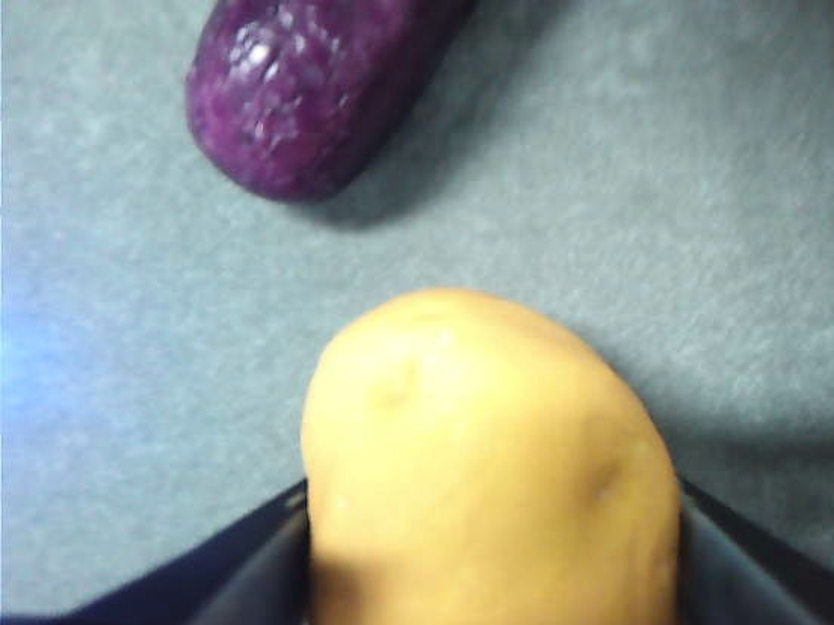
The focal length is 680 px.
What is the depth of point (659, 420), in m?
0.15
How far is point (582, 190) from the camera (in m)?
0.15
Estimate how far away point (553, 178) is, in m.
0.15
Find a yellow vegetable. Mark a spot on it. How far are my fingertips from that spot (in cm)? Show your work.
Where the fingertips would meet: at (495, 491), depth ≈ 13.4 cm
Yellow vegetable: at (494, 491), depth ≈ 8.9 cm
Ahead = object depth − fingertip depth = 8.9 − 13.4 = -4.5 cm
Right of the fingertips ≈ 0.0 cm
Down from the fingertips ≈ -0.9 cm
Total distance = √(ahead² + right² + down²) = √((-4.5)² + 0.0² + (-0.9)²) = 4.6 cm
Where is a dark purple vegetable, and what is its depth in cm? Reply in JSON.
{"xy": [299, 83], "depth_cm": 11.9}
